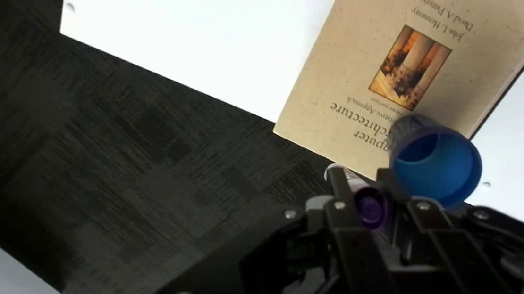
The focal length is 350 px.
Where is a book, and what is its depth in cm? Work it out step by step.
Pixel: (415, 67)
Endpoints: (328, 16), (498, 99)
Size in the image = sqrt((498 - 328)**2 + (99 - 16)**2) = 189 px
Real size ~ 18.8 cm
Distance = focal length * real size / size in the image = 350 * 18.8 / 189 = 34.8 cm
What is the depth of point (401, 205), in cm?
13.5
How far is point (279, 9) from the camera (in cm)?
41.5
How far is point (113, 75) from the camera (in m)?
1.100
